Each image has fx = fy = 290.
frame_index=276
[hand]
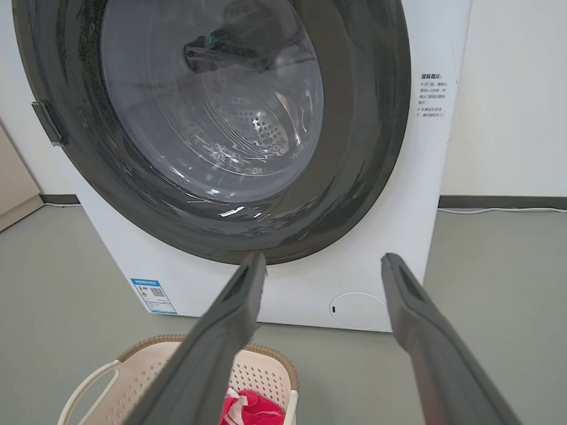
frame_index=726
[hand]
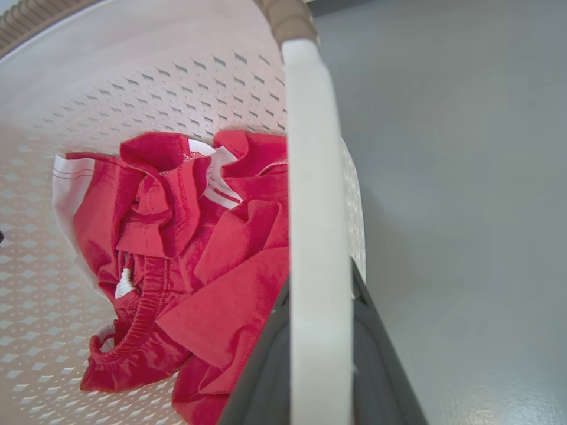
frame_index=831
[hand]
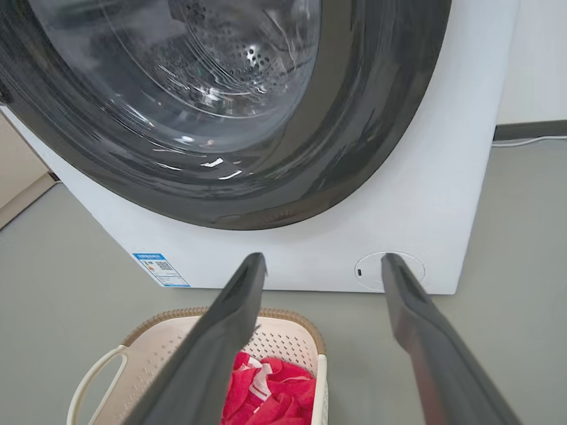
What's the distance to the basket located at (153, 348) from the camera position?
45.1 cm
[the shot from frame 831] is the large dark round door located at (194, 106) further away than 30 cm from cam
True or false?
true
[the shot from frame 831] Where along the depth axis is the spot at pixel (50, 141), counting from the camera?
41.2 cm
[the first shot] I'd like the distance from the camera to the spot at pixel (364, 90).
32.1 cm
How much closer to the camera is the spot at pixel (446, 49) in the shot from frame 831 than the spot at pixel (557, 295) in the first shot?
30.1 cm
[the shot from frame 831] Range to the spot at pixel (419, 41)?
22.7 cm
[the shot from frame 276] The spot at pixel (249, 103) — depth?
43.9 cm
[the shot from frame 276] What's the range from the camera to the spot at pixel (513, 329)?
51.3 cm
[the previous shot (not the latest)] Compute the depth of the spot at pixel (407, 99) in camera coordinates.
17.6 cm
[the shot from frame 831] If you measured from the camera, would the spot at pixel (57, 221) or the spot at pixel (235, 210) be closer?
the spot at pixel (235, 210)
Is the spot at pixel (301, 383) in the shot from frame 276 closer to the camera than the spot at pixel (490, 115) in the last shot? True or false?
false
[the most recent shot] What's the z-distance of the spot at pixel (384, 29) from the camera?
23.0 cm
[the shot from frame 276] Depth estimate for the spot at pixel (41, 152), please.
130.2 cm
